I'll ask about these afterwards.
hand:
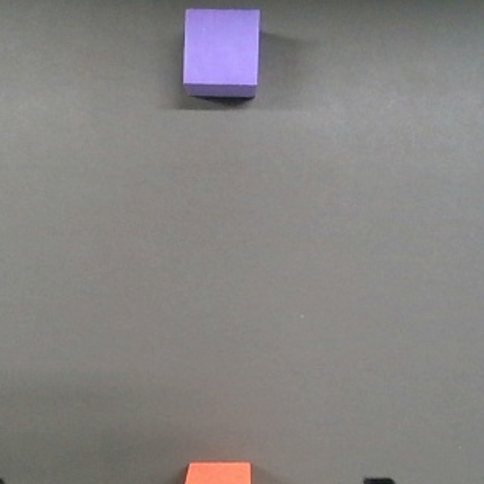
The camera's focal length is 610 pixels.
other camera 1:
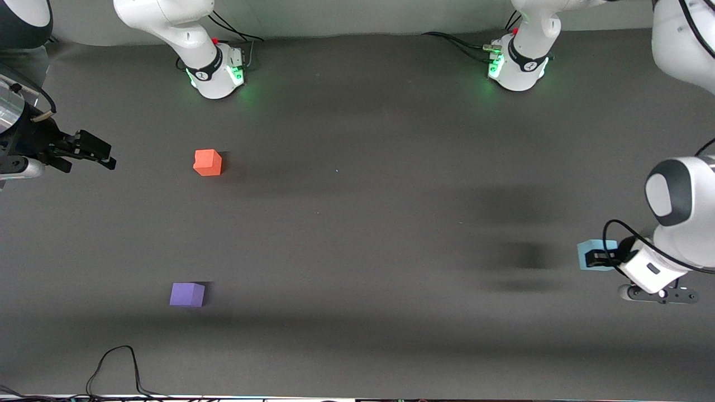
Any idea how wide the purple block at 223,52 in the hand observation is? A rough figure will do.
Approx. 62 millimeters.
